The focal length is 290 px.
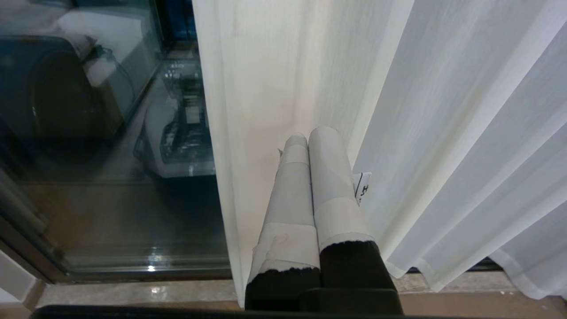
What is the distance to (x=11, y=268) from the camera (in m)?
0.891

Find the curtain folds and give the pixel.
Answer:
(443, 133)

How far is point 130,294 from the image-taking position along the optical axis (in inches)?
38.70
